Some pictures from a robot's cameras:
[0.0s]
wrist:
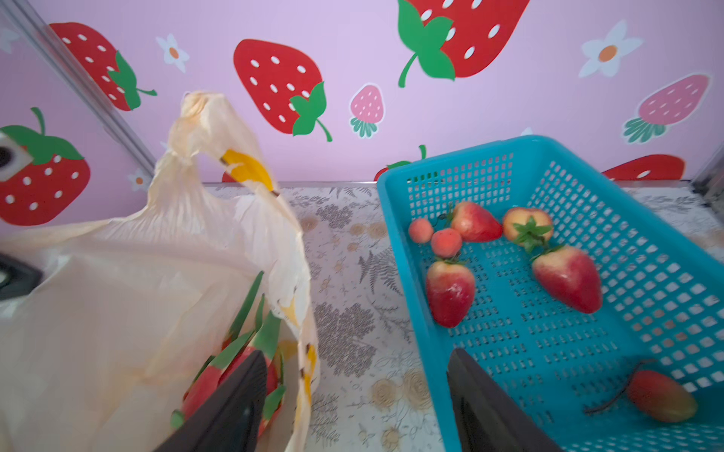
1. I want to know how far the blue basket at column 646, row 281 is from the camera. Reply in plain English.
The camera's distance to the blue basket at column 646, row 281 comes out to 25.9cm.
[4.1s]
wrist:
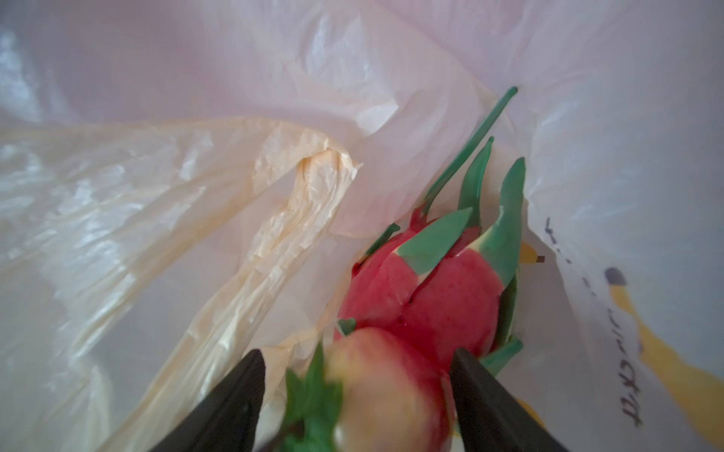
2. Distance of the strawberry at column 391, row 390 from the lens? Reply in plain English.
In camera coordinates, the strawberry at column 391, row 390 has a depth of 9.1cm.
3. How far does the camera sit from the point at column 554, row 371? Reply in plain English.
Judging by eye, the point at column 554, row 371 is 15.9cm from the camera.
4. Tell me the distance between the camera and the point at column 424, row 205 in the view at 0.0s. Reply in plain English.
The point at column 424, row 205 in the view at 0.0s appears at a camera distance of 42.3cm.
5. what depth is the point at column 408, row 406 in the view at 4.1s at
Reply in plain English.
The point at column 408, row 406 in the view at 4.1s sits 8.9cm from the camera.
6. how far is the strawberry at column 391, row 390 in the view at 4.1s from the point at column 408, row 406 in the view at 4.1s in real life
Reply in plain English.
The direct distance between the point at column 408, row 406 in the view at 4.1s and the strawberry at column 391, row 390 in the view at 4.1s works out to 0.7cm.
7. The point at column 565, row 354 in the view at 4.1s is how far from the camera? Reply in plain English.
The point at column 565, row 354 in the view at 4.1s lies at roughly 15.8cm from the camera.
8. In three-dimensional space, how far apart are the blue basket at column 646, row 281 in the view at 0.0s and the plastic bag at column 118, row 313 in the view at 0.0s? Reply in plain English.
The real-world distance between the blue basket at column 646, row 281 in the view at 0.0s and the plastic bag at column 118, row 313 in the view at 0.0s is approximately 50.4cm.
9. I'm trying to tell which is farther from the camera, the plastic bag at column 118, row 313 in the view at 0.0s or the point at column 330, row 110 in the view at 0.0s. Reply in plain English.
Of the pair the plastic bag at column 118, row 313 in the view at 0.0s and the point at column 330, row 110 in the view at 0.0s, the one farther out is the point at column 330, row 110 in the view at 0.0s.
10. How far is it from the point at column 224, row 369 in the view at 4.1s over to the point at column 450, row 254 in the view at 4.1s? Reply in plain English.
Measured point to point, the point at column 224, row 369 in the view at 4.1s and the point at column 450, row 254 in the view at 4.1s are 13.5cm apart.
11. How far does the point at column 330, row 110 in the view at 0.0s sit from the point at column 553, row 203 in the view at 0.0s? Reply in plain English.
The vector from the point at column 553, row 203 in the view at 0.0s to the point at column 330, row 110 in the view at 0.0s has a length of 40.6cm.
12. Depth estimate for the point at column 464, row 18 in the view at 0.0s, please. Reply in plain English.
The point at column 464, row 18 in the view at 0.0s has a depth from the camera of 35.8cm.
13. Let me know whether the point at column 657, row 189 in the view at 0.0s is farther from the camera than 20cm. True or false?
True
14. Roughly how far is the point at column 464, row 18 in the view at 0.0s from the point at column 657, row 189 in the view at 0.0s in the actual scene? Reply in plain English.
The straight-line distance between the point at column 464, row 18 in the view at 0.0s and the point at column 657, row 189 in the view at 0.0s is 39.4cm.
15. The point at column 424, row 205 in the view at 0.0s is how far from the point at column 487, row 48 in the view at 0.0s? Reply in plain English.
The 3D distance between the point at column 487, row 48 in the view at 0.0s and the point at column 424, row 205 in the view at 0.0s comes to 23.6cm.
